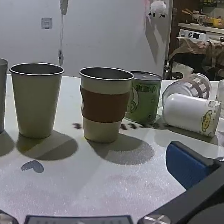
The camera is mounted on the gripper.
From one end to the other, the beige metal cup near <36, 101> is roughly 12.0 centimeters.
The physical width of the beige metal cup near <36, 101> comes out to 6.3 centimeters.
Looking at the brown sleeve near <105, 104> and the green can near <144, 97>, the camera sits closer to the brown sleeve.
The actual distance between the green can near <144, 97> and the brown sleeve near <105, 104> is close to 12.3 centimeters.
